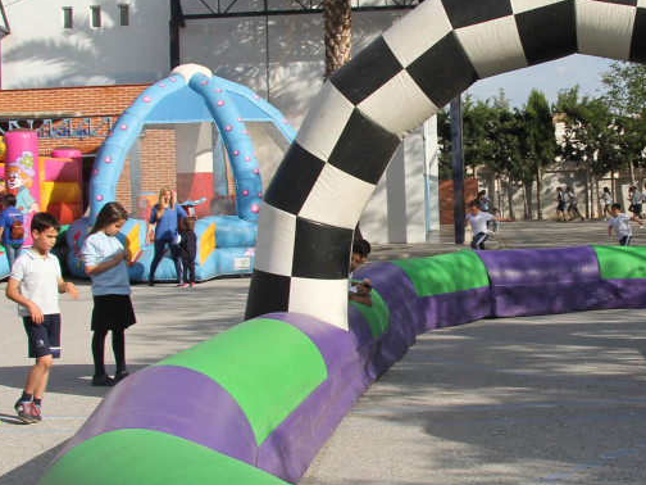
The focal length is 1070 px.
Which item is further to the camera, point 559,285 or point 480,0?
point 559,285

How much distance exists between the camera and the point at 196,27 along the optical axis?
93.1 feet

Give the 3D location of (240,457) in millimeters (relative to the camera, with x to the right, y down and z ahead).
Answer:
(-317, 859, 4422)

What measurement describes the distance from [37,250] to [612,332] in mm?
5586

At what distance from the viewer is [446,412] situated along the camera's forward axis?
23.7 ft

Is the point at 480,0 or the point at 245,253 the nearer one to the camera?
the point at 480,0

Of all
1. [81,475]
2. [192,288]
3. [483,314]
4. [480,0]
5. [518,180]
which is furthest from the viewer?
[518,180]

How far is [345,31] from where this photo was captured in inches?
970

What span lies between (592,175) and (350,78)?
4162 centimetres

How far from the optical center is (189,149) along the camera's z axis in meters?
27.1

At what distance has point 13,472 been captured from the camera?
20.6ft

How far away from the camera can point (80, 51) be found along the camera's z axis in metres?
29.6

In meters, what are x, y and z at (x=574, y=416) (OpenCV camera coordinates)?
(1.67, 1.15, 6.95)

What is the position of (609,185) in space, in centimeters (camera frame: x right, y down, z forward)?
(1311, -260, 4773)

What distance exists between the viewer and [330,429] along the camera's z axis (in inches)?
254

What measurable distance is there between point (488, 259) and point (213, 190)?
15.0 m

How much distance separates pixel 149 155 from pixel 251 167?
20.6 feet

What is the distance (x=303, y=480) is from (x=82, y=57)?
2550 cm

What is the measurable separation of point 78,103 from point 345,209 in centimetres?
2073

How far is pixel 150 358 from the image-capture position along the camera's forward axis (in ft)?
33.6

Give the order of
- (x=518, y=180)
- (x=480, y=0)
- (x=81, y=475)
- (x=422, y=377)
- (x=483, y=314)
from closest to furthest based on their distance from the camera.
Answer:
(x=81, y=475)
(x=480, y=0)
(x=422, y=377)
(x=483, y=314)
(x=518, y=180)

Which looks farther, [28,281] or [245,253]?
[245,253]

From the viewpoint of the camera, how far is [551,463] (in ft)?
19.1
